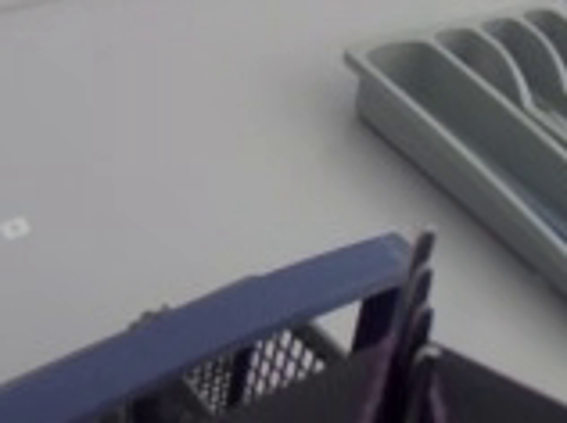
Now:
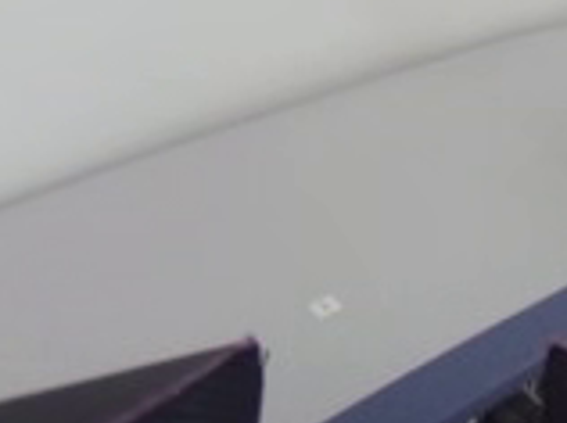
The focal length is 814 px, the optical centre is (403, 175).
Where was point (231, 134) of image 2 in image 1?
out of view
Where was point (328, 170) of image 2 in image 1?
[39, 84]
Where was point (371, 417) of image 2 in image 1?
out of view
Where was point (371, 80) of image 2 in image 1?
out of view
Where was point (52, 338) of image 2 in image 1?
out of view
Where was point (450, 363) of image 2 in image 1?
[59, 376]
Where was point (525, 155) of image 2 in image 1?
[235, 93]
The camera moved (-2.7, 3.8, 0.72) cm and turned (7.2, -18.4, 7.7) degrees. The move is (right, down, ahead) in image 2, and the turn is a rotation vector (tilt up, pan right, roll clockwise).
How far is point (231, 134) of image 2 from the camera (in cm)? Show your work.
Same point in image 1: out of view, so can't triangulate
Estimated depth ≈ 72.8 cm
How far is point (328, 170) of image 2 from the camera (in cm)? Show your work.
Same point in image 1: (39, 84)
Lens distortion: too large to triangulate
Estimated depth ≈ 66.9 cm
